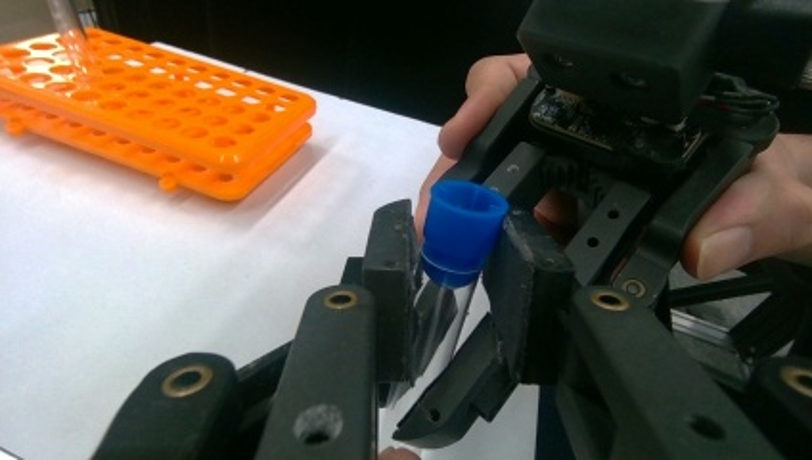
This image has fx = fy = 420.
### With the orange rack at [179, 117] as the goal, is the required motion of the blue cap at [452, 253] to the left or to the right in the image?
left

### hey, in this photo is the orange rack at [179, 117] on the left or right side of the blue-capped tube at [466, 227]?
left

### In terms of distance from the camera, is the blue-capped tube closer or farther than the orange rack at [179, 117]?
closer

